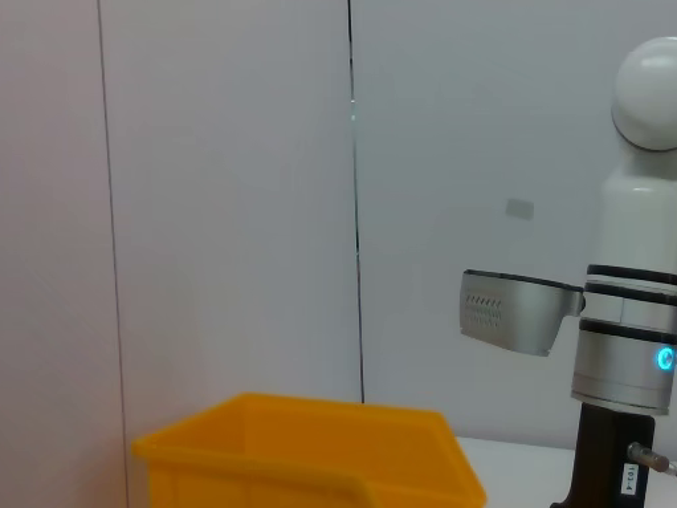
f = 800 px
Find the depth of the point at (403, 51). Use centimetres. 94.4 centimetres
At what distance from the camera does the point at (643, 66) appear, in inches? 18.6 inches
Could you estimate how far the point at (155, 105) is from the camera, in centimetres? 66.8 centimetres
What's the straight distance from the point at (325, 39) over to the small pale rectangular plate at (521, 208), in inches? 11.6 inches
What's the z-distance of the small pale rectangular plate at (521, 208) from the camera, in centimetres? 90.3 centimetres
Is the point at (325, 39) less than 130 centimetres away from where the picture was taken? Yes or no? yes
